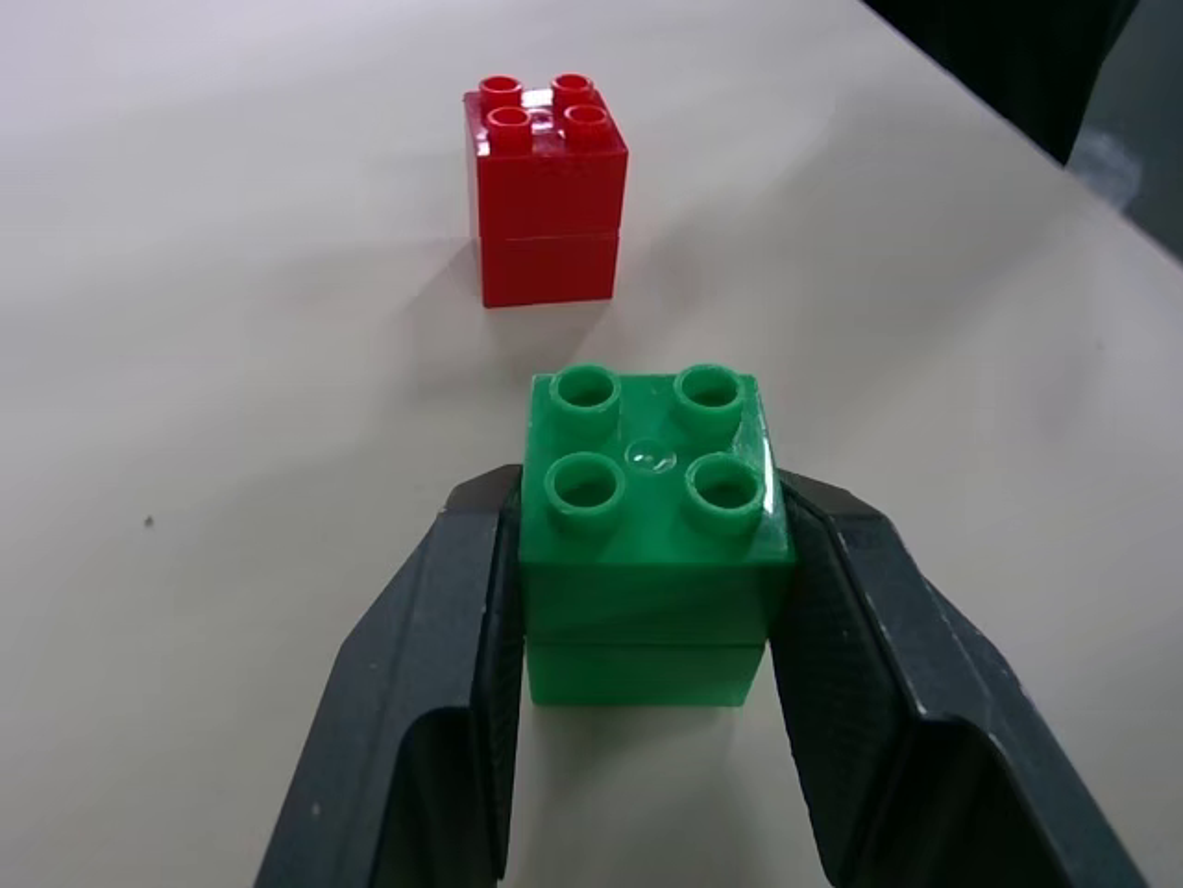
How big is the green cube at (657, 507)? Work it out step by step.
Actual size ≈ 4.6 cm
Opposite edges: (657, 374), (657, 705)
Size in the image = 705 − 374 = 331 px
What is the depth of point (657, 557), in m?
0.077
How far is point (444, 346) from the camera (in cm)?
17.1
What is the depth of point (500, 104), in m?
0.167
